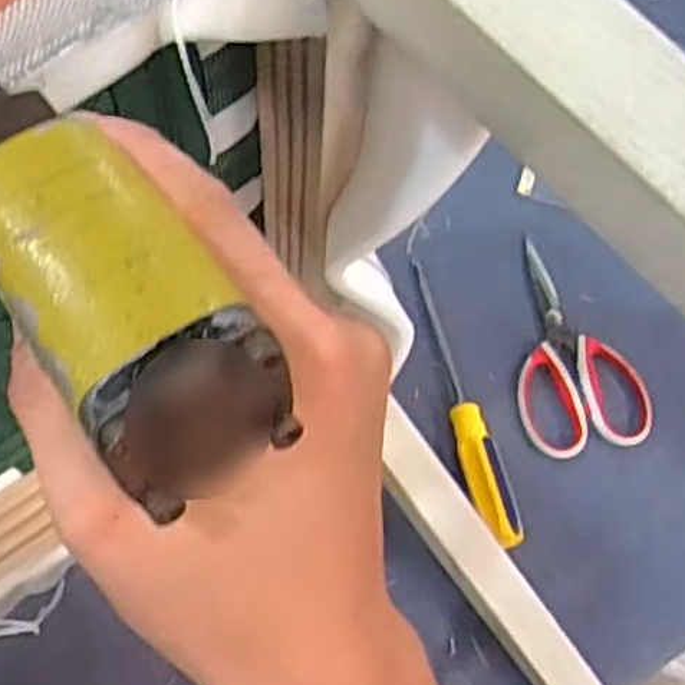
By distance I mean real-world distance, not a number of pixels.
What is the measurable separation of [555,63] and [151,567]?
168 millimetres

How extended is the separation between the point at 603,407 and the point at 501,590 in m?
0.196

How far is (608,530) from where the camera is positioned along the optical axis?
748 millimetres

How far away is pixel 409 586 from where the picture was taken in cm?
72.3

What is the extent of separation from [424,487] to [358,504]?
0.412 metres

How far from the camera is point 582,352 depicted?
2.597 ft

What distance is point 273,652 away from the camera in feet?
0.793

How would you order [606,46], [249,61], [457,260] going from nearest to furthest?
[606,46] < [249,61] < [457,260]

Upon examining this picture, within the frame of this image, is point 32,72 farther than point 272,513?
Yes

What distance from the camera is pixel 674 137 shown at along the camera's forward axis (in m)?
0.248

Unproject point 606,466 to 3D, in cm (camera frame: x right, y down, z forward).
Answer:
(20.7, 9.6, 76.4)

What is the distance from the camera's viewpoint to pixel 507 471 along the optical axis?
73.8cm

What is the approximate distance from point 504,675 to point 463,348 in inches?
10.19

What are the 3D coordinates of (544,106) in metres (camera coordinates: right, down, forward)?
(0.055, -0.064, 0.259)

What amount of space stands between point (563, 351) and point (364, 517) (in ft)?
1.871

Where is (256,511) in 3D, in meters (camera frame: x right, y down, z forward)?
(-0.021, 0.041, 0.233)

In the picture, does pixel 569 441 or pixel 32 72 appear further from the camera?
pixel 569 441

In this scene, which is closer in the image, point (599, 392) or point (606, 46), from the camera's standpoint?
point (606, 46)

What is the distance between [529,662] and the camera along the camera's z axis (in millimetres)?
652

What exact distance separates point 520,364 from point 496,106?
0.529m

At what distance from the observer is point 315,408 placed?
23.4 cm

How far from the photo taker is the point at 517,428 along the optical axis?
758mm

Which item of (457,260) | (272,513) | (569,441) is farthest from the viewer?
(457,260)
